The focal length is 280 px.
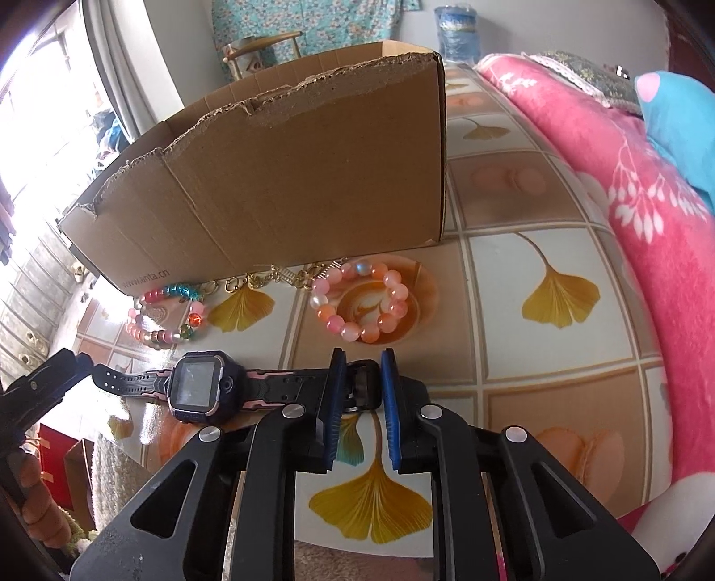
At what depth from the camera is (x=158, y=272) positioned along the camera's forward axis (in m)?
0.17

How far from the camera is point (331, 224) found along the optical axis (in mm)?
148

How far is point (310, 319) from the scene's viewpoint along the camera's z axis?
15.1 cm

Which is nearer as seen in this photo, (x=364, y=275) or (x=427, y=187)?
(x=427, y=187)

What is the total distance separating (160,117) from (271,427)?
73.11 inches

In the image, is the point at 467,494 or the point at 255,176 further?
the point at 255,176

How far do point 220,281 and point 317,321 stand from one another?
90mm

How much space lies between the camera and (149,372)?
0.14 m

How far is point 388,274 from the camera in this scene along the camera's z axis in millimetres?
150

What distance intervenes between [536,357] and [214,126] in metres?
0.18

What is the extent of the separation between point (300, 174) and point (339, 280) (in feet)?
0.21

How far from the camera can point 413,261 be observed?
16.0 cm

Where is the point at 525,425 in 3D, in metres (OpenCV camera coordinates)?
(0.071, 0.058, 0.097)

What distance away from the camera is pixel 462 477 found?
53 millimetres

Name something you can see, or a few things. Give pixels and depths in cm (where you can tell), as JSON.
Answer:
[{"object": "multicoloured bead bracelet", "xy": [163, 315]}, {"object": "dark purple smartwatch", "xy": [201, 385], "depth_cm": 12.4}, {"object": "pink blanket", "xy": [625, 178]}, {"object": "pink-orange bead bracelet", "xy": [362, 301]}, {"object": "cardboard box", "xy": [286, 183], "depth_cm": 12.3}, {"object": "gold chain", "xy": [272, 275]}]

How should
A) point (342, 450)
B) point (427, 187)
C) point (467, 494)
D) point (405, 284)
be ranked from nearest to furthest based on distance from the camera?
point (467, 494)
point (342, 450)
point (427, 187)
point (405, 284)

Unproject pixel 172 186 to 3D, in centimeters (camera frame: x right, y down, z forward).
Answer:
(-10.5, -5.8, 11.3)

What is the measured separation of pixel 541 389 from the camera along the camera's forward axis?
0.338ft
